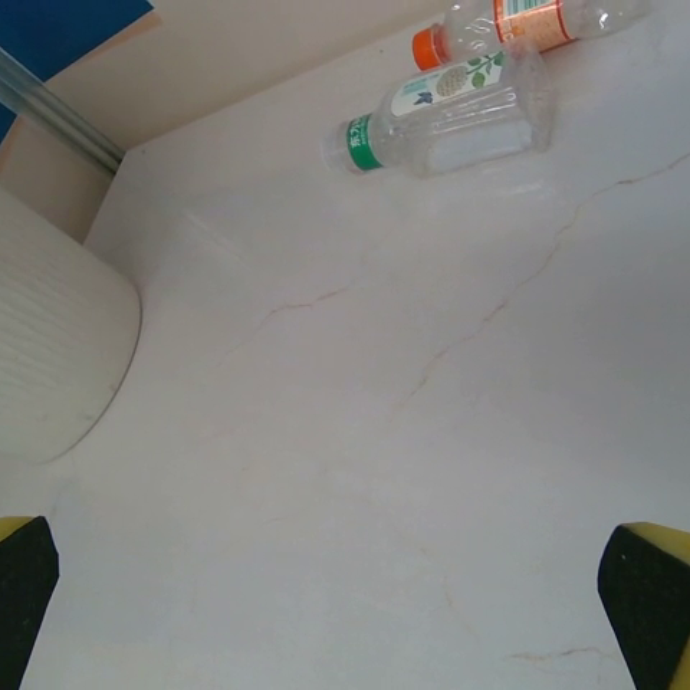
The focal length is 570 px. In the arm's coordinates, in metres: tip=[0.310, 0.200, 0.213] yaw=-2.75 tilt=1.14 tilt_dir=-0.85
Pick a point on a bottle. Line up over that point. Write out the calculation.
Bottle: pixel (476, 111)
Going straight down, the gripper lands at: (601, 642)
Gap right in the image ≈ 0.008 m (as if seen from straight overhead; perspective puts the point's pixel left of the landing spot)
Gap up in the image ≈ 0.291 m
Image right, in the arm's axes = (cos(yaw), sin(yaw)) = (cos(-2.75), sin(-2.75)) = (-0.924, -0.382)
Image up, in the arm's axes = (-sin(yaw), cos(yaw)) = (0.382, -0.924)
Move = gap right * image right + gap up * image up = 0.008 * (-0.924, -0.382) + 0.291 * (0.382, -0.924) = (0.104, -0.272) m
Target = tip + move = (0.310, 0.200) + (0.104, -0.272) = (0.414, -0.072) m
Length of the move = sqrt(0.104^2 + (-0.272)^2) = 0.291 m
Already lined up (within 0.02 m)? 0.291 >= 0.02, so no
